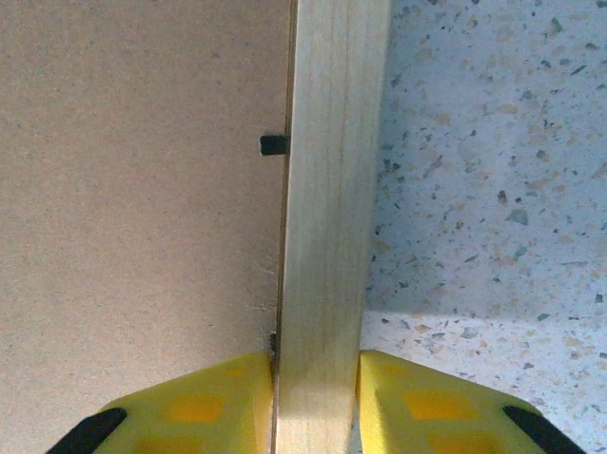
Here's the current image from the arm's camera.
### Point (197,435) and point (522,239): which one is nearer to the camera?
Point (197,435).

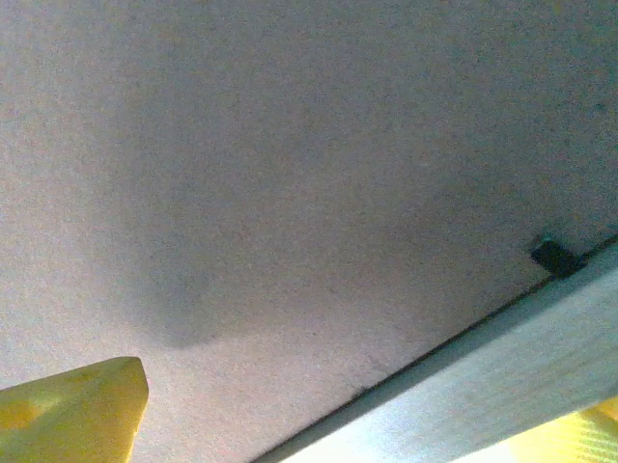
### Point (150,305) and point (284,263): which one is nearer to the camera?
Point (284,263).

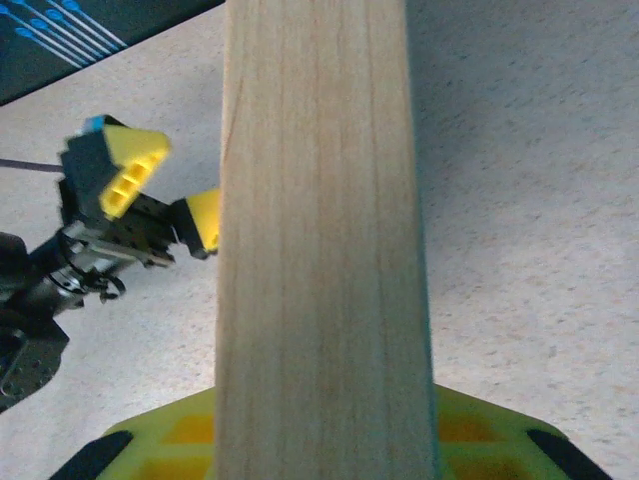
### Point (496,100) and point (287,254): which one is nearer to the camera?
Point (287,254).

